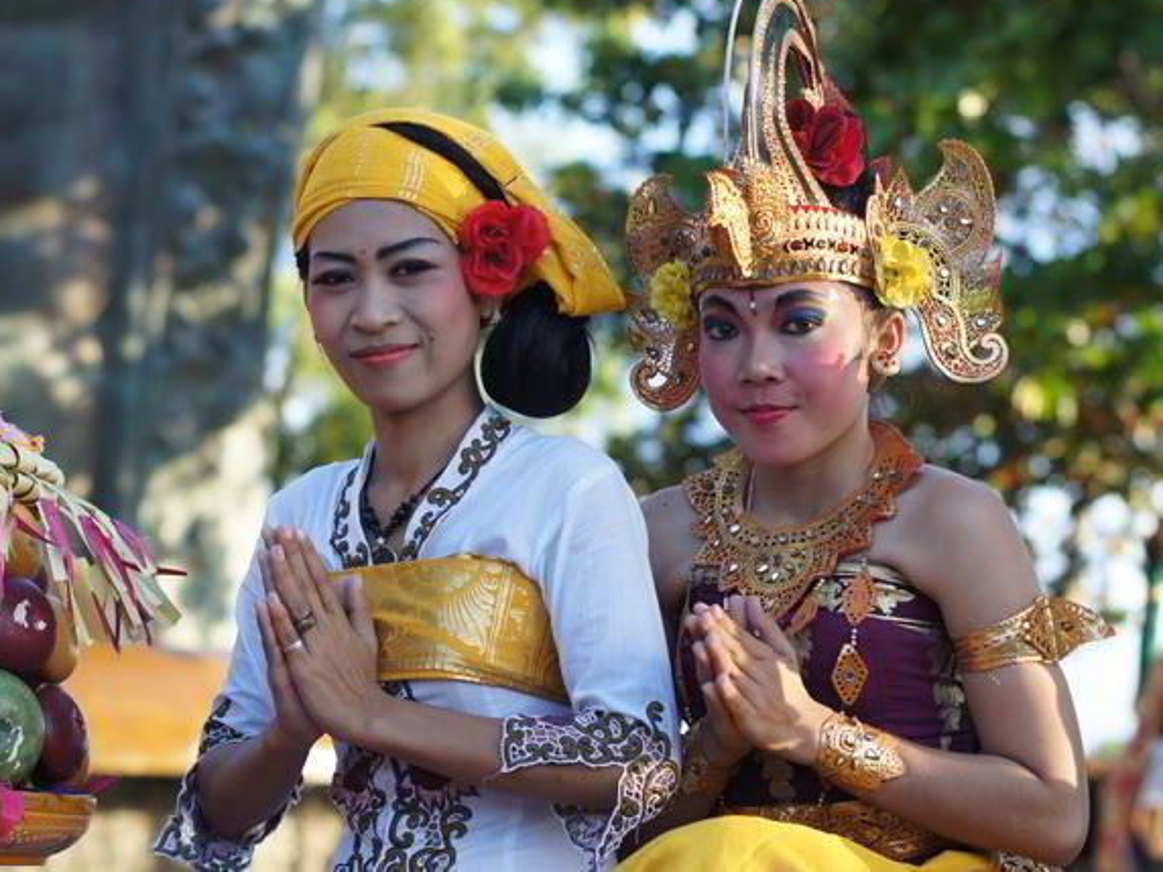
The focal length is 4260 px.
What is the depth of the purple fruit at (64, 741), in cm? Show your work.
Edges: (60, 686), (56, 787)
True span ≈ 13.6 cm
Span in the image = √((60 − 56)² + (787 − 686)²) = 101 px
Distance from the camera = focal length × true span ÷ span in the image = 4260 × 13.6 ÷ 101 = 573.6 cm
